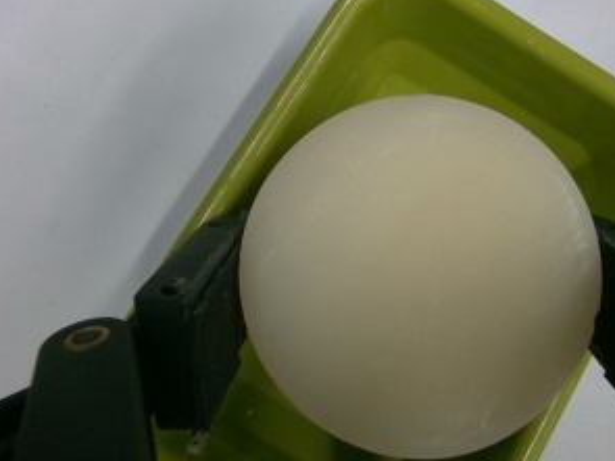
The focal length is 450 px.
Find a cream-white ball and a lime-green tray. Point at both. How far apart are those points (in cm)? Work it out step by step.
Cream-white ball: pixel (422, 284), depth ≈ 7.2 cm
Lime-green tray: pixel (415, 36), depth ≈ 12.1 cm
Offset across the image ≈ 5.9 cm
Depth offset = 12.1 - 7.2 = 4.9 cm
Distance = sqrt(offset across the image^2 + depth offset^2) = sqrt(5.9^2 + 4.9^2) = 7.7 cm
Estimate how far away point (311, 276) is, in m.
0.074
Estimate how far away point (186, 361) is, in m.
0.067
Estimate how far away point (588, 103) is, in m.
0.111
